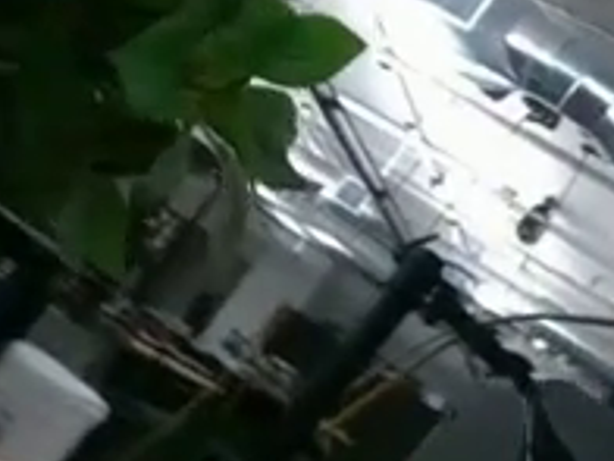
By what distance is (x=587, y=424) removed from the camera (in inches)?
3.52

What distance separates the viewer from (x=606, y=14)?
3960 mm

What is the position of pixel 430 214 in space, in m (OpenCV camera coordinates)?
(0.672, -0.082, 5.388)

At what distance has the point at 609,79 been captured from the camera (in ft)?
13.330

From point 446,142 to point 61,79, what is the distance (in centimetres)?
515.9

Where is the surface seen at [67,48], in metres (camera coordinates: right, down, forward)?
(-0.058, -0.045, 0.260)

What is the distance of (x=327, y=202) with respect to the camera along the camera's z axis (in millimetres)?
5424

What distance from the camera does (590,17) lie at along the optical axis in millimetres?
4050

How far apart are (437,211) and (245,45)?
5153mm

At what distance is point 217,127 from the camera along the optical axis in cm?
29.0

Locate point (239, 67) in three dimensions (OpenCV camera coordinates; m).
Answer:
(-0.017, -0.044, 0.283)

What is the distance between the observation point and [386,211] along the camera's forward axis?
17.766ft

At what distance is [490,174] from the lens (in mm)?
5318

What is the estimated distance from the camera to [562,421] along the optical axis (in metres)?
0.091

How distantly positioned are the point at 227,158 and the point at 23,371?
13.543 ft
